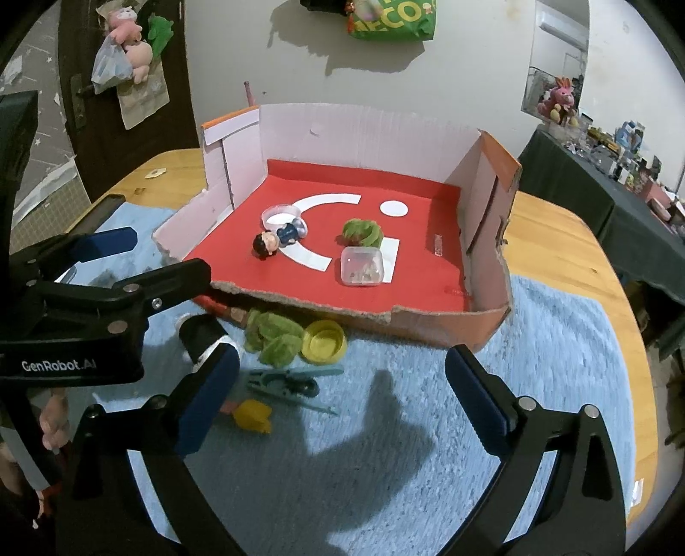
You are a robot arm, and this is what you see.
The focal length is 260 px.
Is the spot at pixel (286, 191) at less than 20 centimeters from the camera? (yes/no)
no
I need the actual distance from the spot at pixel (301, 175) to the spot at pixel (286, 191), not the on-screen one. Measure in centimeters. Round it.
3
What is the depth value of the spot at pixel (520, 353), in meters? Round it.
0.17
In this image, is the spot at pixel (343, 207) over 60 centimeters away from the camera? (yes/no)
no
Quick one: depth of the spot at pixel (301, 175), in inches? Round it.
13
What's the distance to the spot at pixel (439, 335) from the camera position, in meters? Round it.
0.16
